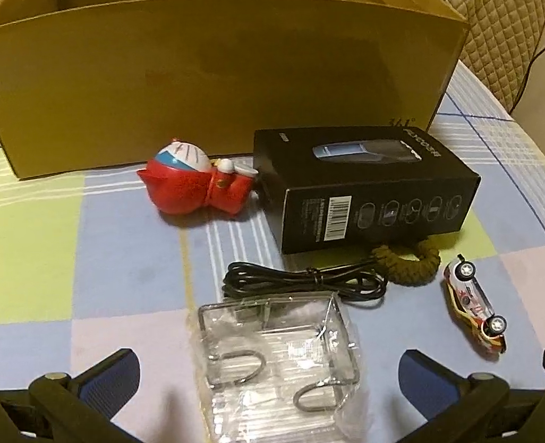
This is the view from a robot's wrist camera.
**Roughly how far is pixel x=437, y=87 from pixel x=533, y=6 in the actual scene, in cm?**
74.6 cm

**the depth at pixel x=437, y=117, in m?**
0.372 m

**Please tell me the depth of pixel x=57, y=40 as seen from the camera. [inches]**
7.3 in

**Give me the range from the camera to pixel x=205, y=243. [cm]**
24.3 cm

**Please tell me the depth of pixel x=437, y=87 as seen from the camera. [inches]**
10.7 in

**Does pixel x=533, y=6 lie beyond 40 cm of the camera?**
yes

